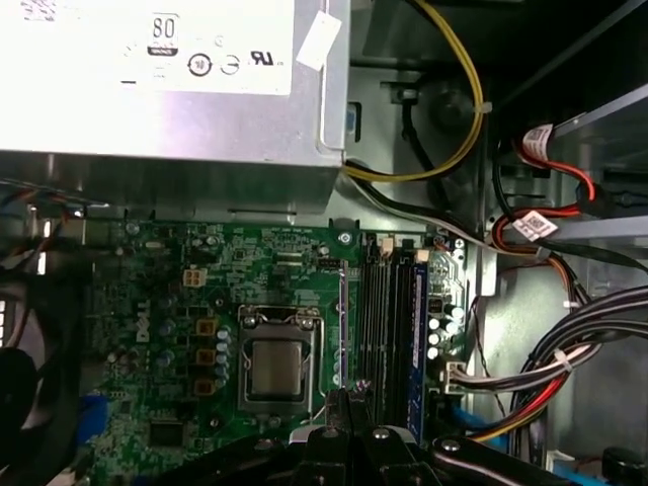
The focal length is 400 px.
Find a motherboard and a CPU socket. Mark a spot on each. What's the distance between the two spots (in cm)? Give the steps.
Motherboard: pixel (224, 328), depth ≈ 24.6 cm
CPU socket: pixel (277, 336), depth ≈ 24.7 cm
Gap in the image plane ≈ 3.3 cm
Depth gap = 24.7 - 24.6 = 0.1 cm
Total distance = sqrt(gap in the image plane^2 + depth gap^2) = sqrt(3.3^2 + 0.1^2) = 3.3 cm
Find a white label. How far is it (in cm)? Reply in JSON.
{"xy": [320, 37], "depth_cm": 11.1}
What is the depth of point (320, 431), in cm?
10.3
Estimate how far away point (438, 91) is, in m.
0.268
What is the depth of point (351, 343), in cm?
25.3
